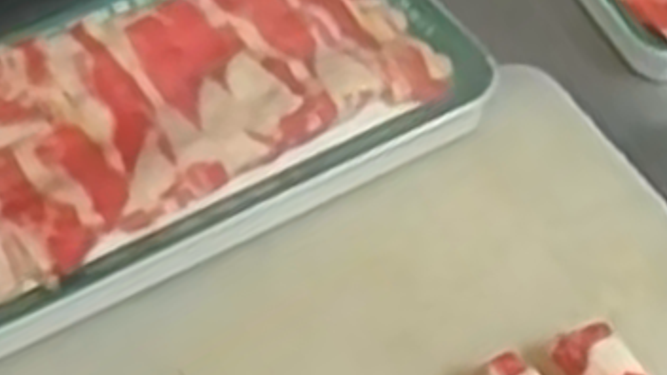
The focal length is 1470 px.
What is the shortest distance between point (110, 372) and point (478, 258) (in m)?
0.144

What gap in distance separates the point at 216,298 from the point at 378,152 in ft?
0.284

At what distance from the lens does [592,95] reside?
25.07 inches

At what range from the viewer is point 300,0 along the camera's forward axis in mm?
622

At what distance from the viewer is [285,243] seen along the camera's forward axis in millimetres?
553

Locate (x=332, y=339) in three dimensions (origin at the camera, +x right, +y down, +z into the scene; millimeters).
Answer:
(0, 55, 528)

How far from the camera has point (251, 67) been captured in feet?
1.887

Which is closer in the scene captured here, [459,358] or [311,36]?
[459,358]

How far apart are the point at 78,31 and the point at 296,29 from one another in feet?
0.296

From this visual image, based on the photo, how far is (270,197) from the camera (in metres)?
0.553

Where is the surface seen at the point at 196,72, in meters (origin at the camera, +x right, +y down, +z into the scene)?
(-0.054, -0.045, 0.582)

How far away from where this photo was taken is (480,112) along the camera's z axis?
0.583 meters

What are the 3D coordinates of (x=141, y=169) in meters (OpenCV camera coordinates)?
(-0.072, -0.007, 0.548)

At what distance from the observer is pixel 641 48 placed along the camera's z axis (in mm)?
626

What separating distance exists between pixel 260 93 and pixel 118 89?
0.058 m

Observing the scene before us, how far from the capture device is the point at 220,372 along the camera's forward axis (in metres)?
0.518

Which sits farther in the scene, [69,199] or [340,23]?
[340,23]

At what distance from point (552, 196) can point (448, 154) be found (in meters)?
0.044

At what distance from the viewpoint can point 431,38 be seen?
2.014ft

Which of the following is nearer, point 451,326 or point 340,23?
point 451,326

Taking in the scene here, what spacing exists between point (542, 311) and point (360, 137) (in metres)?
0.097
